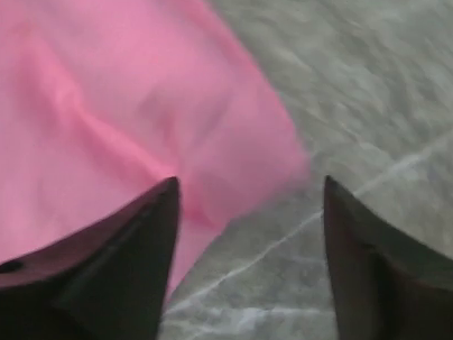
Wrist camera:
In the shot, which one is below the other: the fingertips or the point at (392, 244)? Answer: The point at (392, 244)
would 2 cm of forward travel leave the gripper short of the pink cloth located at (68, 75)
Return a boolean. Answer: True
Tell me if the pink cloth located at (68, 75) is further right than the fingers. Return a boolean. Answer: False
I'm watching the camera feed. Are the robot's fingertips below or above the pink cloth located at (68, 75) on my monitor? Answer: Below
